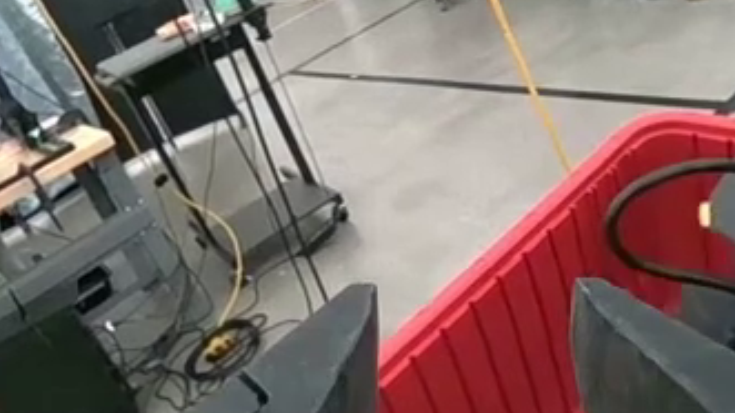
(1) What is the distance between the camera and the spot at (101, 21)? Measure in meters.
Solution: 2.725
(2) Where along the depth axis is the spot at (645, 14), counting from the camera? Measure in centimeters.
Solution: 394.4
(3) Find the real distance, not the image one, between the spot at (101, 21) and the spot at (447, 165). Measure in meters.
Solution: 1.542
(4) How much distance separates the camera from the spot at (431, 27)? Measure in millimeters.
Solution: 5118
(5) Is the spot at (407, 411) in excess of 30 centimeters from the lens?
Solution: yes
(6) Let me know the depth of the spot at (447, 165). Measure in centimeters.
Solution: 322.7
